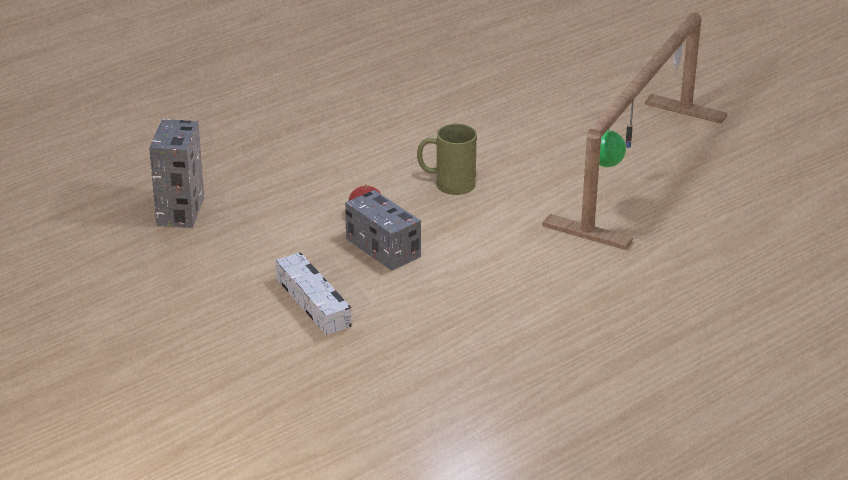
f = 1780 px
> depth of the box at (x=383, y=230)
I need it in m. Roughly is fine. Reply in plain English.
Close to 3.0 m.
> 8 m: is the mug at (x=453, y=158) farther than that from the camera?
no
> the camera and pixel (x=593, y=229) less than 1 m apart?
no
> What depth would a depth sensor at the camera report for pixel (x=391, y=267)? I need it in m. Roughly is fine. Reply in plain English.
Roughly 3.1 m.
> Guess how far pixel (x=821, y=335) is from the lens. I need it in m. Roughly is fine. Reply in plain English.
Its depth is about 2.9 m.
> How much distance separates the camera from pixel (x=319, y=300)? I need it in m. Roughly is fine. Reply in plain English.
2.9 m.
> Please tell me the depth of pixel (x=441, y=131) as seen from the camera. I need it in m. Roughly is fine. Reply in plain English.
Looks like 3.2 m.
